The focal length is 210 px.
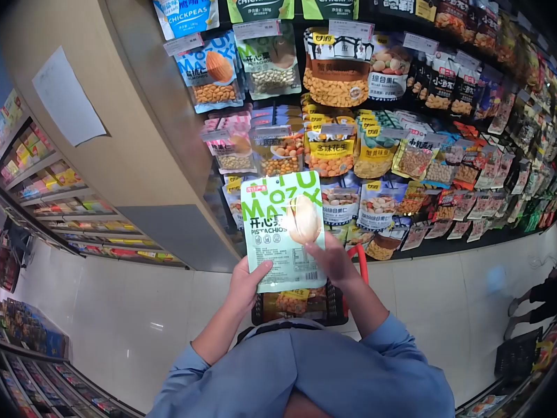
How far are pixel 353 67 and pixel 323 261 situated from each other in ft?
1.637

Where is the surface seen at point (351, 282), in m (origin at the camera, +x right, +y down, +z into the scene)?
(0.141, 0.143, 0.379)

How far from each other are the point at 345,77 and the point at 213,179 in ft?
2.223

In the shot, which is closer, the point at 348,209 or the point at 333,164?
the point at 333,164

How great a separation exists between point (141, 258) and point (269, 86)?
5.101ft

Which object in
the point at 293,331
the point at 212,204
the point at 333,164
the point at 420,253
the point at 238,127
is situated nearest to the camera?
the point at 293,331

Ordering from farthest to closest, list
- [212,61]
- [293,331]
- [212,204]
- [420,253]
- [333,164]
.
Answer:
[420,253] → [212,204] → [333,164] → [212,61] → [293,331]

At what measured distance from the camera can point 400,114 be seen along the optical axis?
656mm

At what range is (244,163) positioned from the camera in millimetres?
803

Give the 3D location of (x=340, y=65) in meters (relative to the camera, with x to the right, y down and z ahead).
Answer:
(0.170, -0.384, 0.460)

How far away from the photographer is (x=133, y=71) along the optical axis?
30.4 centimetres

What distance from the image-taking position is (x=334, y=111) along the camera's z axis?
2.133 feet

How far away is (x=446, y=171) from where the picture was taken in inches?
26.67

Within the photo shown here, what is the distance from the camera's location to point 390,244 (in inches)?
45.83

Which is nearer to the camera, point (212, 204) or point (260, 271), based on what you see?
point (260, 271)

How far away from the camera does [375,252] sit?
1.281 m

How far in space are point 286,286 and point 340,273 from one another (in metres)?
0.120

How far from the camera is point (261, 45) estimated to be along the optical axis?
47.5 centimetres

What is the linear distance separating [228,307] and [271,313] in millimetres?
820

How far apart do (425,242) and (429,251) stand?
10.3 cm

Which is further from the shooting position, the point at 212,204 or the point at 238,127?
the point at 212,204

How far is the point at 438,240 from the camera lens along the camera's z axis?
48.91 inches

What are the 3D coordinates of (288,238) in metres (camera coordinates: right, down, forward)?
(0.019, 0.060, 0.427)
